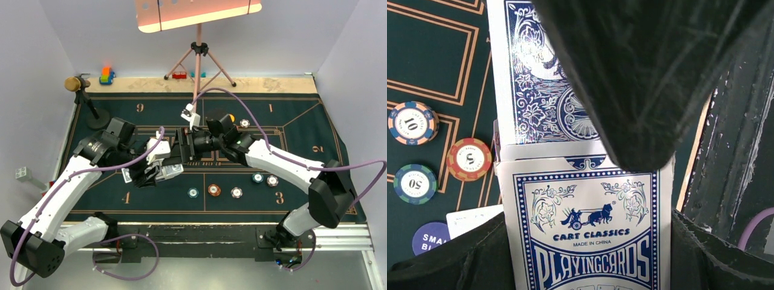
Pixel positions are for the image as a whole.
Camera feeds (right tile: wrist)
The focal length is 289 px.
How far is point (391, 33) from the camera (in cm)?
27.4
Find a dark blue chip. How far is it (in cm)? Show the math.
Pixel: (428, 237)
Edges: (412, 245), (447, 227)
Size in the image = √((447 − 412)² + (245 − 227)²) = 39 px
Real size ≈ 4.0 cm
Depth = focal length × real size / size in the image = 289 × 4.0 / 39 = 29.6 cm
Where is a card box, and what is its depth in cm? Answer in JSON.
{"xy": [590, 199], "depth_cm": 10.8}
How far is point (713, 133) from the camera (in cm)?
32.3
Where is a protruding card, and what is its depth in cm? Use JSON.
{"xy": [536, 86], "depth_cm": 10.0}
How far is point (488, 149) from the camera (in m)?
0.279
